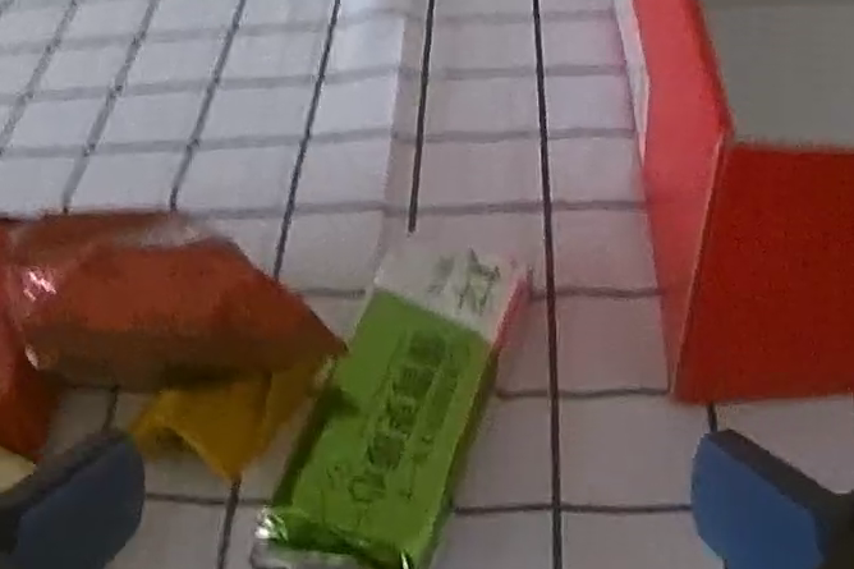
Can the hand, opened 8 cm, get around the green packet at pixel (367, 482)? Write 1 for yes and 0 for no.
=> 1
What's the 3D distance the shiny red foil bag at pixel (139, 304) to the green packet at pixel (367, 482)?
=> 7.5 cm.
